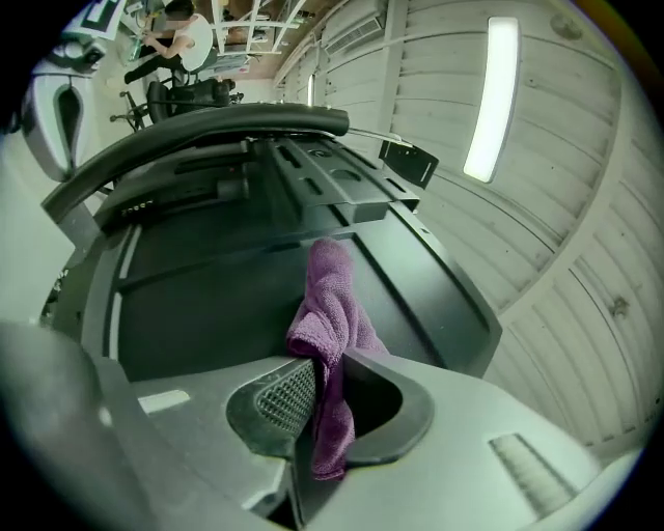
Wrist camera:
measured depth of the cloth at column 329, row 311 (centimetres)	10.9
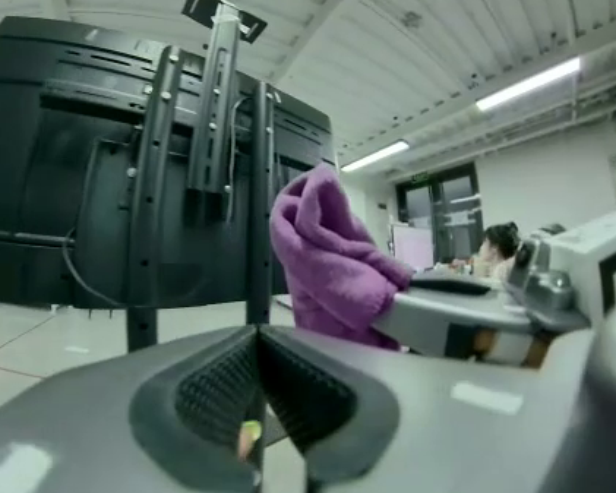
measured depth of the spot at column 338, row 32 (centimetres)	138.3
